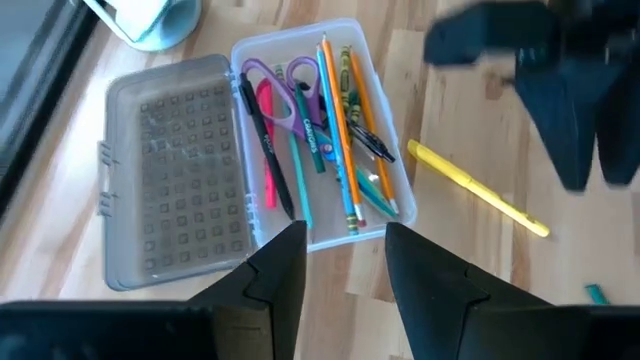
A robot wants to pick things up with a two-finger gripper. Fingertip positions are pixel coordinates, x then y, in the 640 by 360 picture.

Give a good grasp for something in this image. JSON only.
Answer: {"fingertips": [[96, 232], [130, 178]]}

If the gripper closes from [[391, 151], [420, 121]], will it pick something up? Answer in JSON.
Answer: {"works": false, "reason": "slips"}

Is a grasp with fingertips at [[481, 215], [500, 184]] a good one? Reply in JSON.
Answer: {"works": true}

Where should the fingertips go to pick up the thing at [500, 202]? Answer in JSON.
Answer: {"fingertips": [[451, 200], [473, 163]]}

